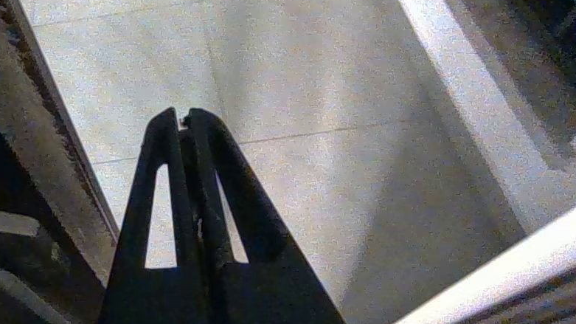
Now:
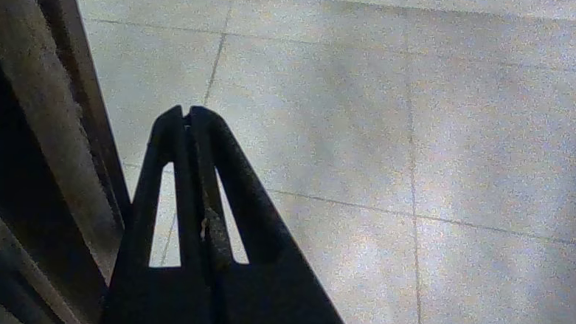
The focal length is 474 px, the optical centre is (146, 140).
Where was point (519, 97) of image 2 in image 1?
[289, 16]
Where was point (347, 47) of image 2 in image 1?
[142, 10]
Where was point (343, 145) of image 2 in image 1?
[154, 100]
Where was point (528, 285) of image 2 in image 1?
[322, 172]
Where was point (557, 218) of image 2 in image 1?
[334, 110]
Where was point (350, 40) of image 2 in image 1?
[143, 3]
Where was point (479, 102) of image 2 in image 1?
[259, 29]
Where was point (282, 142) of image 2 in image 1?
[101, 113]
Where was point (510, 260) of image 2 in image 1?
[306, 157]
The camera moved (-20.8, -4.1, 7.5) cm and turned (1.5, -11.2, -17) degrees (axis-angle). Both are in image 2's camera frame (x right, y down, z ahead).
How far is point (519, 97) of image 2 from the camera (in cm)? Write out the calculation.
Same point in image 1: (289, 16)
Lens distortion: too large to triangulate
Depth by eye ~ 122.9 cm
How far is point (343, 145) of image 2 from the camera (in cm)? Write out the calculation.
Same point in image 1: (154, 100)
Lens distortion: small
With the camera's turn undone = (154, 100) rotated by (-1.5, 11.2, 17) degrees = (257, 130)
Disparity in x = 257 - 343 = -86 px
Pixels from centre = 257 - 146 = 111 px
Depth = (focal length * move right - pixels from centre * move ahead) / disparity = (474 * (-20.8) - 111 * 7.5) / (-86) = (-9859.2 - 832.5) / (-86) = -10691.7 / (-86) = 124.3 cm
